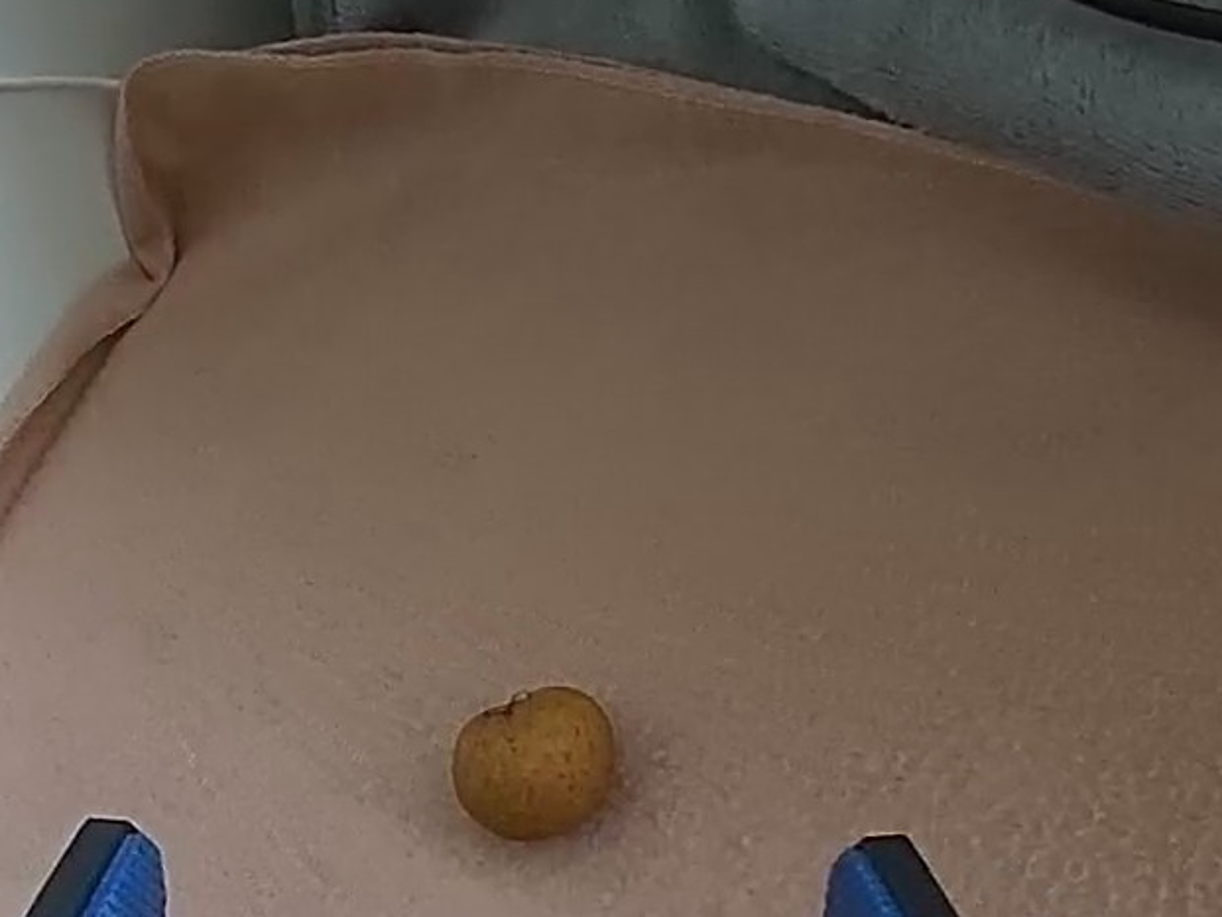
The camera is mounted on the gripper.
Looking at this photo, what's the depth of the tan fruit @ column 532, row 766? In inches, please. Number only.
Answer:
7.6
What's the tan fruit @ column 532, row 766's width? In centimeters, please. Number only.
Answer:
2.8
